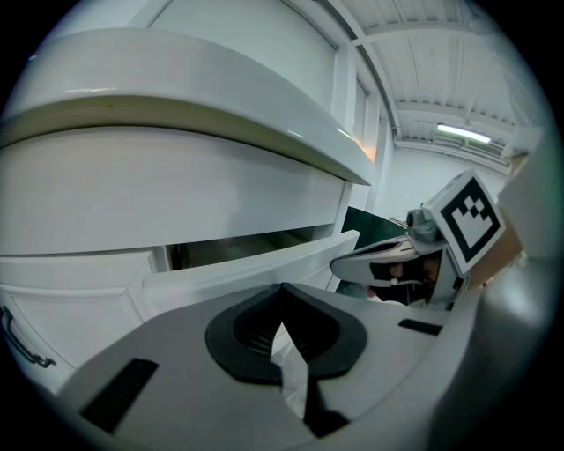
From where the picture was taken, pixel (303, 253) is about 128 millimeters away.
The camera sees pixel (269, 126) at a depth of 80 millimeters.
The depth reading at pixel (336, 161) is 143 millimeters.
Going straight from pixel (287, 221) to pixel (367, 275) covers 122 millimeters.
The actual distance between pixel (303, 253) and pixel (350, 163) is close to 141 millimeters.
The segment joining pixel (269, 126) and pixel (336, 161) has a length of 98 millimeters.
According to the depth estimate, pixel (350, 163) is 163 millimeters from the camera.
